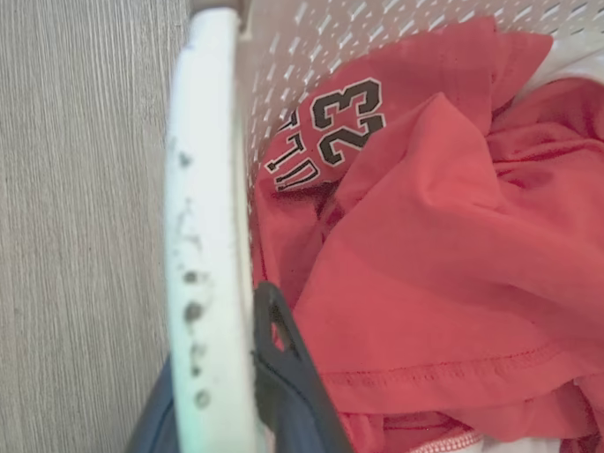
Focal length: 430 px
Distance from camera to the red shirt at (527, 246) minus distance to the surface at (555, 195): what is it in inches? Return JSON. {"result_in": -1.3}
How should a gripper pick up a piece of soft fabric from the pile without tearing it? Pinch a fold and lift gently
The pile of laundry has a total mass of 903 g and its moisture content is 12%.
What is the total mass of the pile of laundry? The pile of laundry has a total mass of 903 g.
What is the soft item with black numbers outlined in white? A red jersey
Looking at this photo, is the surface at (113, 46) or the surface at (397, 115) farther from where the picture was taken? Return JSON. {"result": "surface at (113, 46)"}
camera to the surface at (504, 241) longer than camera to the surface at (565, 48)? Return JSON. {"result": false}
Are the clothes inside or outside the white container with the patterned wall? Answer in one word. Inside
